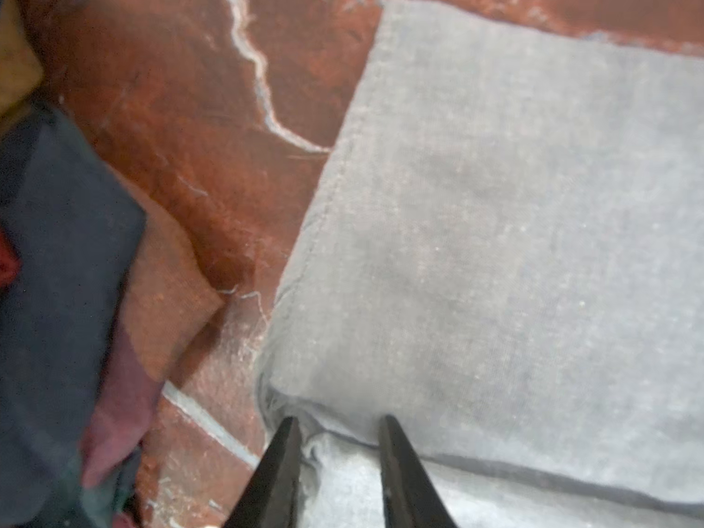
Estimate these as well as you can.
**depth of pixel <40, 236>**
around 0.07 m

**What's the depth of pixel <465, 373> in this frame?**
around 0.09 m

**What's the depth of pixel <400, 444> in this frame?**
around 0.08 m

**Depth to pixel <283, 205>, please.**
around 0.09 m

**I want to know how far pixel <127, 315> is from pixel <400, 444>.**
around 0.08 m

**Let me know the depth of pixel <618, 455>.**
around 0.08 m

